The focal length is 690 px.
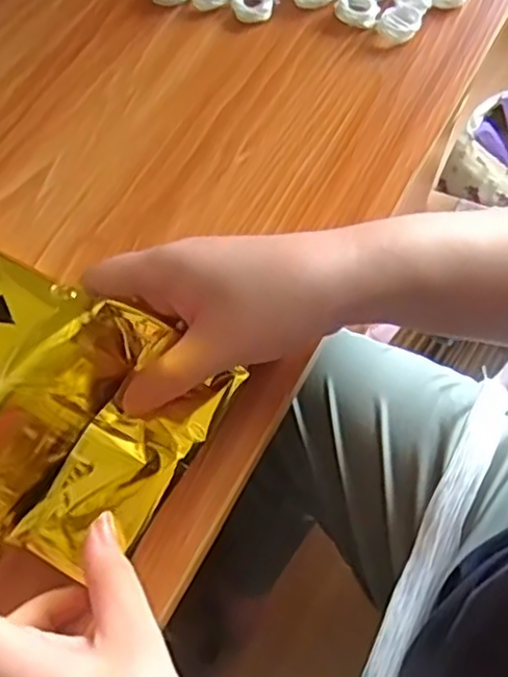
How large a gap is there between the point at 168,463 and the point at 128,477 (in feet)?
0.063

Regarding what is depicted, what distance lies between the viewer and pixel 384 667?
1.650 ft

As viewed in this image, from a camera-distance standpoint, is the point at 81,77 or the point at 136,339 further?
the point at 81,77

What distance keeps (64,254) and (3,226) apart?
1.60 inches

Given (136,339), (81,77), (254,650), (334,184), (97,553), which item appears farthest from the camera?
(254,650)

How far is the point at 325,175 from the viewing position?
0.403m

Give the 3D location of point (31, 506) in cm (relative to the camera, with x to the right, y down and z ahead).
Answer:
(-10.3, 7.8, 32.5)

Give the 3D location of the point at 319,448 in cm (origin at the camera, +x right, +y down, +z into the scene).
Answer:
(5.7, 9.6, 60.1)

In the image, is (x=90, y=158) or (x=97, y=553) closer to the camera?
(x=97, y=553)

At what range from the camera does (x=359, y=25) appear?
459 mm

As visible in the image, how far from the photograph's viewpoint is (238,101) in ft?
1.450

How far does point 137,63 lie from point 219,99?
0.061 metres

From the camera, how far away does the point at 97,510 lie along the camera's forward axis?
0.318m

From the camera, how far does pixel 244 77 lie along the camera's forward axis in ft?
1.481

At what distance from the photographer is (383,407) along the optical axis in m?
0.584

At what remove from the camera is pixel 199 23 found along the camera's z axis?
468 mm

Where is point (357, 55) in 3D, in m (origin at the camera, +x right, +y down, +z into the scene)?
(0.070, -0.192, 0.457)

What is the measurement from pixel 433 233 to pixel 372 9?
0.746 ft

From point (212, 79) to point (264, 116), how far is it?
48 millimetres

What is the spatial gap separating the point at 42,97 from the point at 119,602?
0.323 metres

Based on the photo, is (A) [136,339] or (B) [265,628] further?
(B) [265,628]

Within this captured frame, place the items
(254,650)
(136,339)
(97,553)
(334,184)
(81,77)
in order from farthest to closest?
(254,650)
(81,77)
(334,184)
(136,339)
(97,553)

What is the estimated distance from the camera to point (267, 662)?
1.052m
